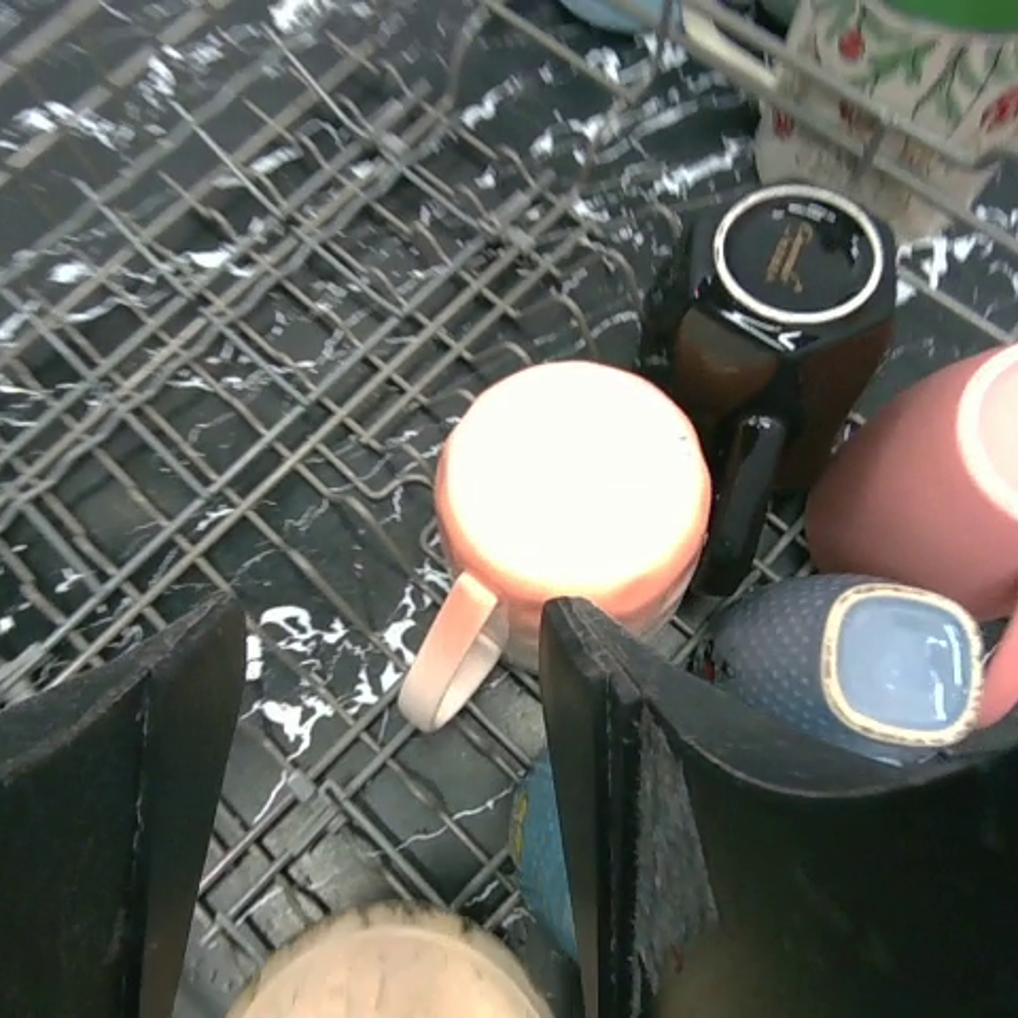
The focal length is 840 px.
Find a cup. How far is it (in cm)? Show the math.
Position in the image: (571, 488)
Edge pixels: (442, 535), (689, 575)
Apparent size = sqrt((689 - 442)^2 + (575 - 535)^2) = 250 px
Actual size ≈ 7.4 cm
Depth = focal length * actual size / apparent size = 840 * 7.4 / 250 = 24.9 cm
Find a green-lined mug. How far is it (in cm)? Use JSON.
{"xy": [968, 68], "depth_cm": 28.1}
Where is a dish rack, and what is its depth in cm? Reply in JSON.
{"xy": [132, 334], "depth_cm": 39.5}
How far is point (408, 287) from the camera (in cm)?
38.8
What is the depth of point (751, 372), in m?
0.242
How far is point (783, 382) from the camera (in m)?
0.242
